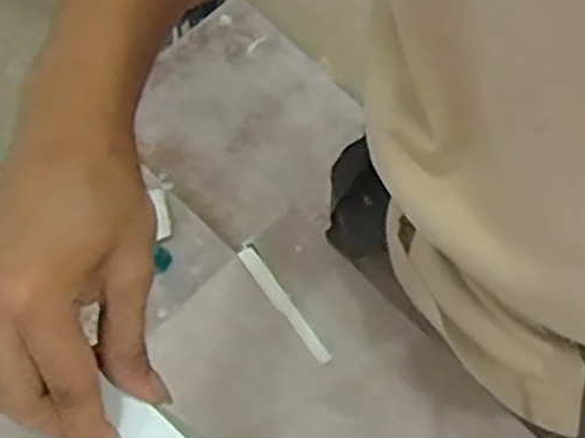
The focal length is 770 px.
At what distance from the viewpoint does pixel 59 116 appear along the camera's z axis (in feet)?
1.14

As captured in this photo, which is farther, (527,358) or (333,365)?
(333,365)

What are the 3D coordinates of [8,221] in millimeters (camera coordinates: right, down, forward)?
(-112, 1, 322)

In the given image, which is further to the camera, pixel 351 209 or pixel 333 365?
pixel 333 365

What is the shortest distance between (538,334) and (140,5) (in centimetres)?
31.0

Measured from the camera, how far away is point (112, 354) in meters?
0.35

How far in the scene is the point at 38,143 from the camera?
0.34 meters

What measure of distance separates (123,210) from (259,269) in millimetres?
409

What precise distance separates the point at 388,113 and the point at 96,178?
15.9cm

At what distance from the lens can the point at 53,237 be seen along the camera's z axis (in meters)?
0.32

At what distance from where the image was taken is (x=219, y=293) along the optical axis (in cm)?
74.5

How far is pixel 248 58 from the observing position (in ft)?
5.49

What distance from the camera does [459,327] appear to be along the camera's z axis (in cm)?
53.6

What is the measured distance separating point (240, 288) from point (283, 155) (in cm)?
89.9

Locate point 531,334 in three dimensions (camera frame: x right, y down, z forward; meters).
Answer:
(0.157, 0.076, 0.494)

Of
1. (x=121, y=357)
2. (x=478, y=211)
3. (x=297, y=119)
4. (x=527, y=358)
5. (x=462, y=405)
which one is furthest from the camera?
(x=297, y=119)

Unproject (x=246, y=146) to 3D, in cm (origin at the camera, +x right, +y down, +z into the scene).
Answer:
(-9.3, -14.9, 163.1)

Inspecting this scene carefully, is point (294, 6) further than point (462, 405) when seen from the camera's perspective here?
Yes

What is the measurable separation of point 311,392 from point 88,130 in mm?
425

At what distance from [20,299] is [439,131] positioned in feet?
0.69

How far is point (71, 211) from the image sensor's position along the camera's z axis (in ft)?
1.07

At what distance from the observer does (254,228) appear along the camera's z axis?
5.153 feet

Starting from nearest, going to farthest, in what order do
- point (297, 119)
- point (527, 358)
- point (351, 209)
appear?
point (527, 358) → point (351, 209) → point (297, 119)
